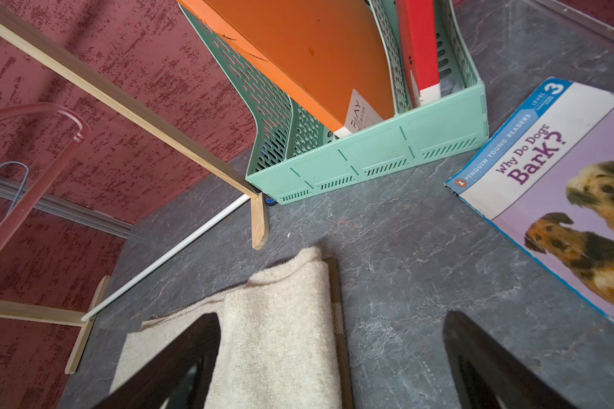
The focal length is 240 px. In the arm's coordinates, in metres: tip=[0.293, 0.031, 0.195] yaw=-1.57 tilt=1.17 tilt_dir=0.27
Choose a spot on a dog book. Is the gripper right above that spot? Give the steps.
Dog book: at (569, 178)
Going straight down, the gripper lands at: (436, 357)
Gap right in the picture ≈ 0.151 m
Gap up in the picture ≈ 0.124 m
Picture right, in the arm's axes = (cos(yaw), sin(yaw)) = (cos(-1.57), sin(-1.57)) = (0.001, -1.000)
Picture up, in the arm's axes = (-sin(yaw), cos(yaw)) = (1.000, 0.001)
Move = gap right × picture right + gap up × picture up = 0.151 × (0.001, -1.000) + 0.124 × (1.000, 0.001) = (0.124, -0.151) m
Target = tip + move = (0.293, 0.031) + (0.124, -0.151) = (0.417, -0.120) m
Length of the move = √(0.124² + (-0.151)²) = 0.195 m
Lined up (within 0.02 m)? 0.195 ≥ 0.02, so no
